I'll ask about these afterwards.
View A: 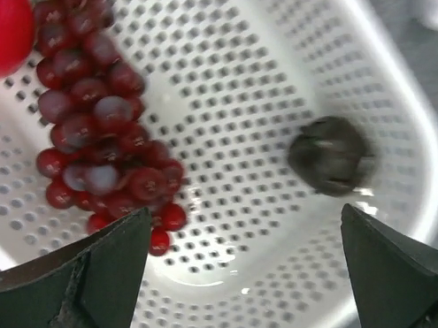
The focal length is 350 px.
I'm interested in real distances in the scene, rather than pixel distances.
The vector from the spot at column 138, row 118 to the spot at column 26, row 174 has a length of 8 cm.
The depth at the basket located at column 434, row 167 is 19 cm.
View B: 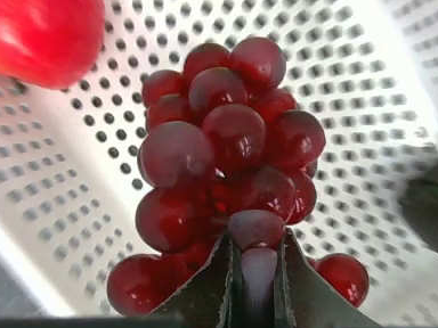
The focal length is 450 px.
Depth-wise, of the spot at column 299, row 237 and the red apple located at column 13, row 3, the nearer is the red apple located at column 13, row 3.
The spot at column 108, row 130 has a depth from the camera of 30 cm.
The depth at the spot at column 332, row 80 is 28 cm.
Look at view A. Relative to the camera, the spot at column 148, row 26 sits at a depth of 26 cm.
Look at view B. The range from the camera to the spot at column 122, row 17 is 29 cm.
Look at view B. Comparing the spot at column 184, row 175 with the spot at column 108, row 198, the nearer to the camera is the spot at column 184, row 175.
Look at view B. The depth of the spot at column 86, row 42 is 24 cm.
